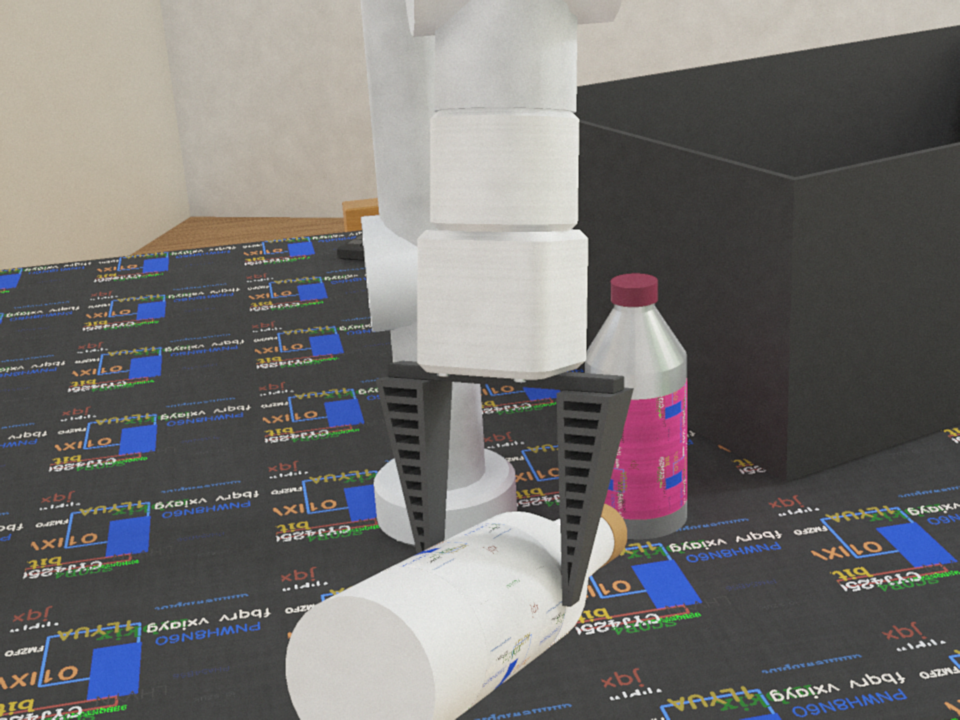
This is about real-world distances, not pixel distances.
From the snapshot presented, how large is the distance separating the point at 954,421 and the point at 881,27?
3.407 m

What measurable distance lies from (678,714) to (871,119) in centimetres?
89.4

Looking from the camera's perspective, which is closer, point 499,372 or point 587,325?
point 499,372

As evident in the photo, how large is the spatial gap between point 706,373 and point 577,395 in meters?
0.506

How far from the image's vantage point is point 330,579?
873 mm

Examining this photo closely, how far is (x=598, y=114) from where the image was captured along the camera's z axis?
1.260 metres

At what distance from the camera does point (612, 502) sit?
89.4 cm

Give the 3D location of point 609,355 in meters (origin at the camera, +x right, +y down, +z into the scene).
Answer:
(0.083, -0.003, 0.863)

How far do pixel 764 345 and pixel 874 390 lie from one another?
3.81 inches

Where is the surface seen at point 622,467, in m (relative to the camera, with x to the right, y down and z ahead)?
(0.094, 0.071, 0.881)

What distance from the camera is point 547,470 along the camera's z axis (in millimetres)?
1003

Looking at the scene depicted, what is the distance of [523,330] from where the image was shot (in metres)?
0.519

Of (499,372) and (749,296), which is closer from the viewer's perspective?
(499,372)

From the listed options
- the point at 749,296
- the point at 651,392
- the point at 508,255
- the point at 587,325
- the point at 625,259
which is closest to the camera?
the point at 508,255

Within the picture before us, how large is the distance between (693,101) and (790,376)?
0.462 metres

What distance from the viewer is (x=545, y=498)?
3.152ft

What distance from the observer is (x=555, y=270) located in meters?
0.522

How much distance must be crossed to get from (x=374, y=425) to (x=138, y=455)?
0.190 meters

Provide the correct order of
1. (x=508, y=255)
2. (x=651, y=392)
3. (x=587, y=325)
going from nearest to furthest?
(x=508, y=255), (x=651, y=392), (x=587, y=325)

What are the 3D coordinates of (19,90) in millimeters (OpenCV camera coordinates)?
(-1322, -774, 3852)

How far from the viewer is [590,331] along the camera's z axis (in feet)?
3.778

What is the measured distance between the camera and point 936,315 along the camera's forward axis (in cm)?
98.3
